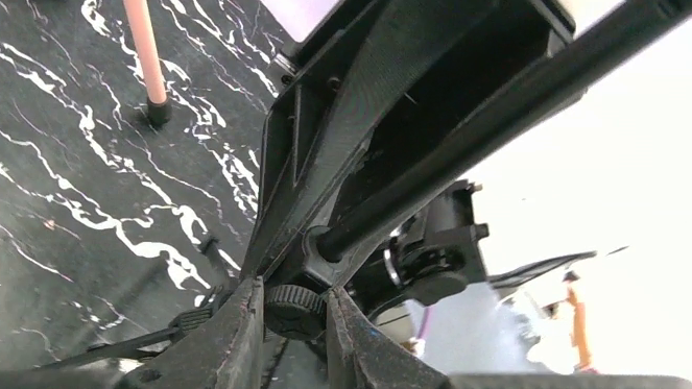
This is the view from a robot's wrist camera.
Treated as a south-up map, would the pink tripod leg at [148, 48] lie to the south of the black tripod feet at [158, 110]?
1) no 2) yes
2
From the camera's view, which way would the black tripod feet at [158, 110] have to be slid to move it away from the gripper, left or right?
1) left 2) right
1
